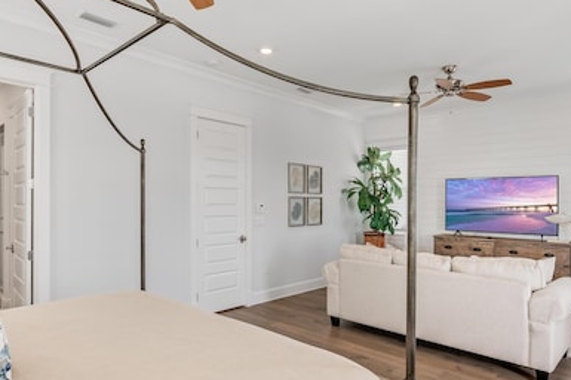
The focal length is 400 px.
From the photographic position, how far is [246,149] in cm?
489

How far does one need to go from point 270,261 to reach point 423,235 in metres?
2.60

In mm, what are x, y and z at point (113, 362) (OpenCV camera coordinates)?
(-613, 615, 1349)

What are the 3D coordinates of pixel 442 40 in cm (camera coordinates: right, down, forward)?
(142, -135, 385)

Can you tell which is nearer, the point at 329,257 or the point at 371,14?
the point at 371,14

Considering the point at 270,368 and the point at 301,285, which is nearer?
the point at 270,368

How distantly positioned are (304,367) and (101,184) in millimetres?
2821

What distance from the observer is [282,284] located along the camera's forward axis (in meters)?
5.39

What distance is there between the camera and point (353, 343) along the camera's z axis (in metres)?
3.59

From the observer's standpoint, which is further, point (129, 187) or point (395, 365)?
point (129, 187)

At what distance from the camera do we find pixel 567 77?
4950 mm

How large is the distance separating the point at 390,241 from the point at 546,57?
11.3ft

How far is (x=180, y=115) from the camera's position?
4.18 meters

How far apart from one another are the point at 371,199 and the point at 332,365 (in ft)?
16.9

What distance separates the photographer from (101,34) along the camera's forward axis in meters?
3.51

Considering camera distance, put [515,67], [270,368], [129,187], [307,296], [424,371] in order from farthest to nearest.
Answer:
[307,296]
[515,67]
[129,187]
[424,371]
[270,368]

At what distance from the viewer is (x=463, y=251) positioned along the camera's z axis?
18.3 feet

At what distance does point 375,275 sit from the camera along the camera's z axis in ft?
12.3

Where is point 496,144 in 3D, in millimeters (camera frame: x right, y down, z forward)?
(2917, -612, 5840)

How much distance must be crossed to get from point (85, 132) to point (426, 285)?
320cm

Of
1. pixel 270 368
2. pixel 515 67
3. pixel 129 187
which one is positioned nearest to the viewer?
pixel 270 368

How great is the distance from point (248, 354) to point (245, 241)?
3373 mm

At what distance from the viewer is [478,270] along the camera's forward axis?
3206 millimetres
